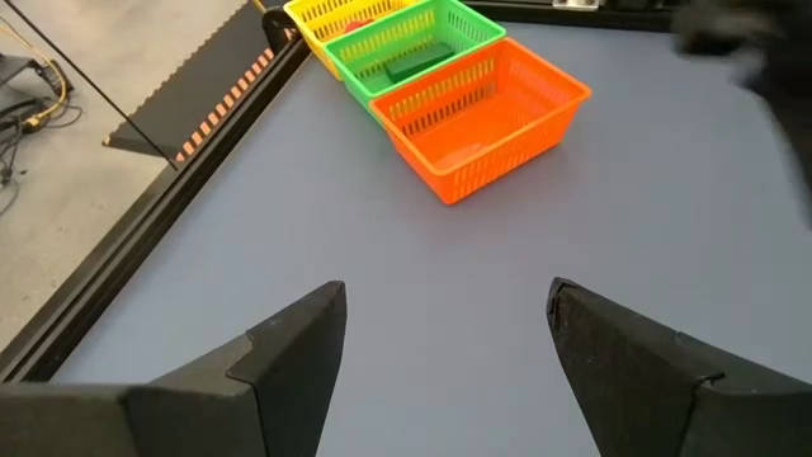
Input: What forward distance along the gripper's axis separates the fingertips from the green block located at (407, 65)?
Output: 0.387 m
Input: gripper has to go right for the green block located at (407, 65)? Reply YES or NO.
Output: NO
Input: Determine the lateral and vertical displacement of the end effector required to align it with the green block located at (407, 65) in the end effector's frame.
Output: left by 0.013 m, up by 0.074 m
